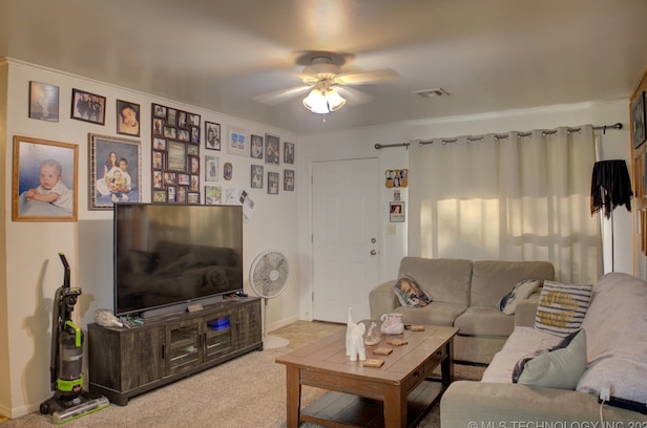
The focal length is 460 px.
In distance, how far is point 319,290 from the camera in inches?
224

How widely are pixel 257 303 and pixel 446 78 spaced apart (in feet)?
8.40

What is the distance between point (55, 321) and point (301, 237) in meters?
3.14

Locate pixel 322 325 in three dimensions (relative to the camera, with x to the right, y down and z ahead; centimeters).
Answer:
(-1, 133, 548)

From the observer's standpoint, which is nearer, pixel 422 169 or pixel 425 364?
pixel 425 364

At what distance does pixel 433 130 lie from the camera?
4997mm

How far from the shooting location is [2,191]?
300 centimetres

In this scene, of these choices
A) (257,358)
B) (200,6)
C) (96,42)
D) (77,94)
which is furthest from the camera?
(257,358)

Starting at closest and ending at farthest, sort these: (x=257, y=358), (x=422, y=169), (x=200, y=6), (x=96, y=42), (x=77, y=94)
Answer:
(x=200, y=6)
(x=96, y=42)
(x=77, y=94)
(x=257, y=358)
(x=422, y=169)

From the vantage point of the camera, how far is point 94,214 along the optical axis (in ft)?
11.3

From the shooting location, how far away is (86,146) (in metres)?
3.40

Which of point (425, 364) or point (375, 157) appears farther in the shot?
point (375, 157)

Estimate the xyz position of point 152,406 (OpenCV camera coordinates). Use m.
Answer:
(-1.16, 1.31, 3.12)

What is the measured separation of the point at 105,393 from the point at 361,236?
123 inches

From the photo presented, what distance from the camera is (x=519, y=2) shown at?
2218 millimetres

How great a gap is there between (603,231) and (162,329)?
3.90m

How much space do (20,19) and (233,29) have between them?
107 centimetres

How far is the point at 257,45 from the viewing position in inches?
108

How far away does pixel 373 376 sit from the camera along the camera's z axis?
8.04ft

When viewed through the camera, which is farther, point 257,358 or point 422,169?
point 422,169

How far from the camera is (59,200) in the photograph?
3.22 meters

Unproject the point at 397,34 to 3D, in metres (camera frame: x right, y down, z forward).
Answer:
(0.41, -1.00, 2.57)

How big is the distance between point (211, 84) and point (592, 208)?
342cm
